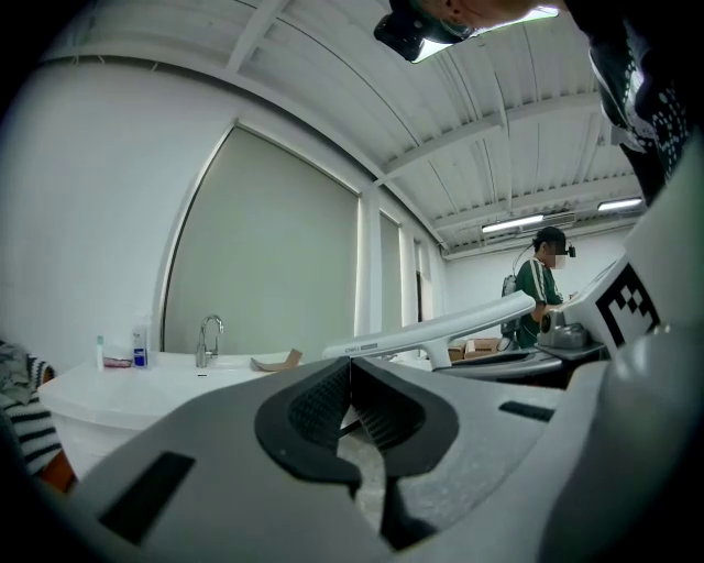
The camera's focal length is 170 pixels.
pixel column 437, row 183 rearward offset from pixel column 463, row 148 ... 0.58 m
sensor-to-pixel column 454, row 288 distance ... 3.29 m
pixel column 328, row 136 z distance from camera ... 1.37 m
